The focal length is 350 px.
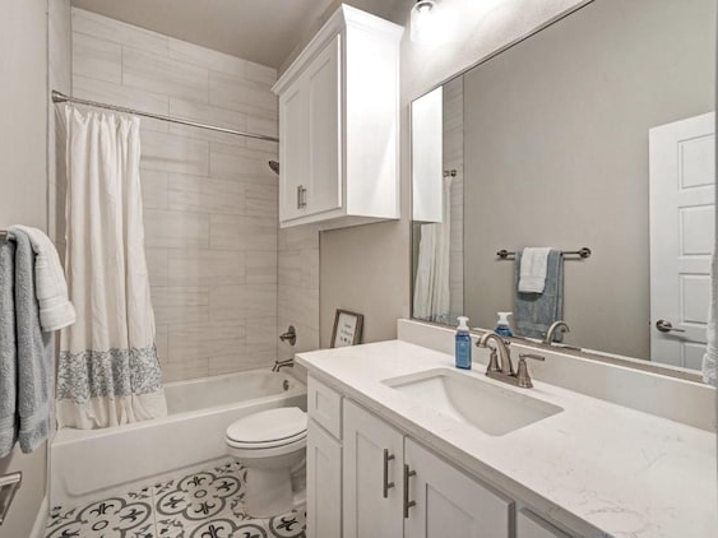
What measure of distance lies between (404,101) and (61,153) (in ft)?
6.47

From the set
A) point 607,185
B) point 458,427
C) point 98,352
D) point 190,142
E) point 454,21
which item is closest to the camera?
point 458,427

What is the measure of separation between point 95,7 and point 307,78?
5.16ft

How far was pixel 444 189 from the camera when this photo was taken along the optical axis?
5.00 feet

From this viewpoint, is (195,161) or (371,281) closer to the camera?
(371,281)

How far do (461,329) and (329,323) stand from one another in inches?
43.9

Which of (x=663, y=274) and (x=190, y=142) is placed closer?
(x=663, y=274)

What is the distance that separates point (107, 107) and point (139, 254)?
0.85m

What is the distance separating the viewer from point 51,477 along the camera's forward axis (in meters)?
1.61

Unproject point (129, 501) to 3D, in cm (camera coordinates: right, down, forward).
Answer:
(-116, 117, 170)

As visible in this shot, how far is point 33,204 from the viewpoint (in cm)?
136

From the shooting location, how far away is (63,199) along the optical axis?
194 centimetres

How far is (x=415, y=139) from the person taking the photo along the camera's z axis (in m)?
1.64

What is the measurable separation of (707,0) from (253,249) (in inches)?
102

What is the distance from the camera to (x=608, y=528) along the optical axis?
508 millimetres

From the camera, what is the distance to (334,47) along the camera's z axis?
157 centimetres

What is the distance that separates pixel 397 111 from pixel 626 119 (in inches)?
37.8

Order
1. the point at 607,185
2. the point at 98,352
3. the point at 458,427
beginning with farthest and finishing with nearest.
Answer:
1. the point at 98,352
2. the point at 607,185
3. the point at 458,427

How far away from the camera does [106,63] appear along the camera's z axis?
2.20 metres

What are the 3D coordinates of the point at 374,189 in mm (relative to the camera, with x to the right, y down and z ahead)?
(66, -372, 1634)

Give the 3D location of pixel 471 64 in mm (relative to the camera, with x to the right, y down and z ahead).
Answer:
(428, -789, 1373)

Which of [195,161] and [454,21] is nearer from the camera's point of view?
[454,21]

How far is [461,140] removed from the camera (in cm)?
146
